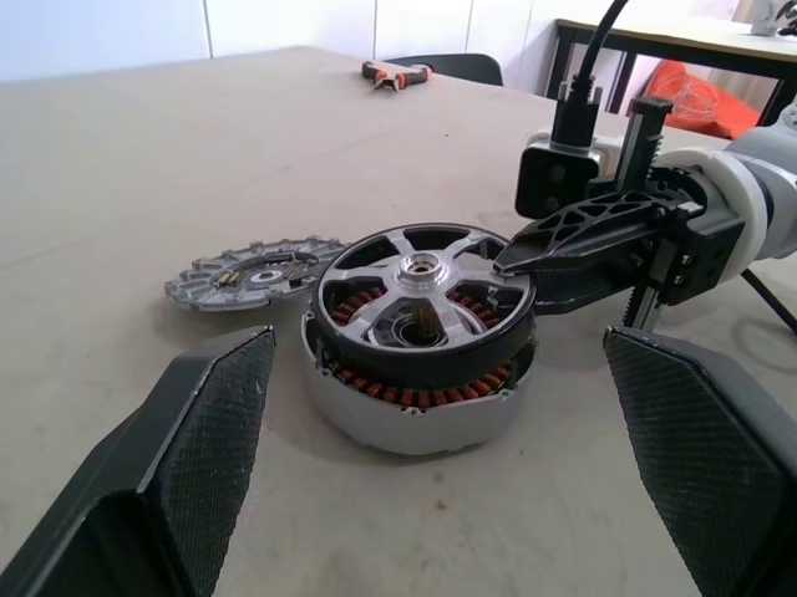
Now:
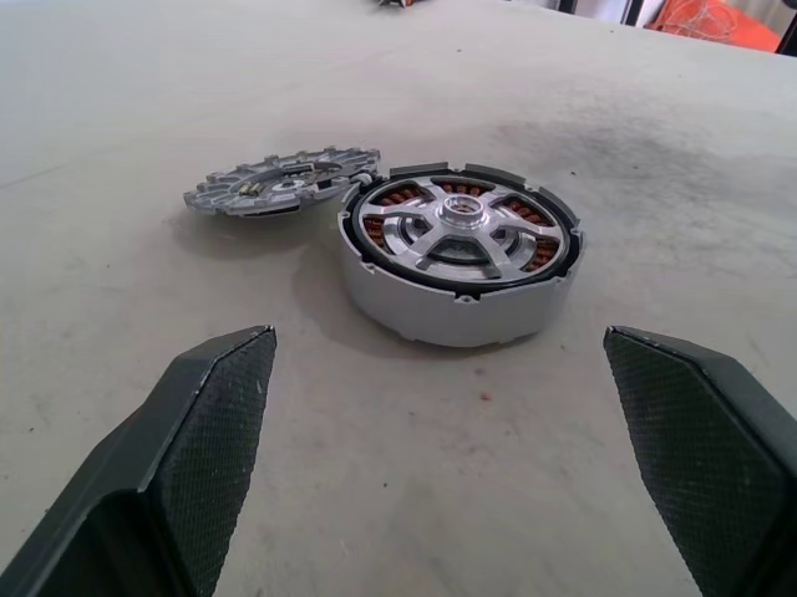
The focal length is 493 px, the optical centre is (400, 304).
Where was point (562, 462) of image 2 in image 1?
[512, 578]
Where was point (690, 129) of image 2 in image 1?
hidden
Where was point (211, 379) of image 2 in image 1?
on the gripper
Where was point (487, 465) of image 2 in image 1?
[437, 581]
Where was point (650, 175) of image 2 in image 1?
hidden
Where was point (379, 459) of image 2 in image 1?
[331, 572]
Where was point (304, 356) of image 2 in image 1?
[268, 458]
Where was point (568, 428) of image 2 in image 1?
[520, 541]
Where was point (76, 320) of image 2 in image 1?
[50, 415]
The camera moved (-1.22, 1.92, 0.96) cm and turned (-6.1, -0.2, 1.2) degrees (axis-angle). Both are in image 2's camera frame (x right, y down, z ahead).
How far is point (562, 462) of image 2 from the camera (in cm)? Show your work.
Match in image 1: (512, 578)
Lens distortion: small
Corrected for the turn = (512, 578) rotated by (6.1, 0.2, -1.2) degrees = (513, 511)
Parallax in x = 513 - 562 = -49 px
Pixels from centre = 513 - 400 = 113 px
Depth = (focal length × move right - pixels from centre × move ahead) / parallax = (493 × (-1.22) - 113 × 0.96) / (-49) = (-601.46 - 108.48) / (-49) = -709.94 / (-49) = 14.5 cm
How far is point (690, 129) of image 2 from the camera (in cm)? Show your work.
Match in image 1: hidden, so can't triangulate
Depth ≈ 35.0 cm
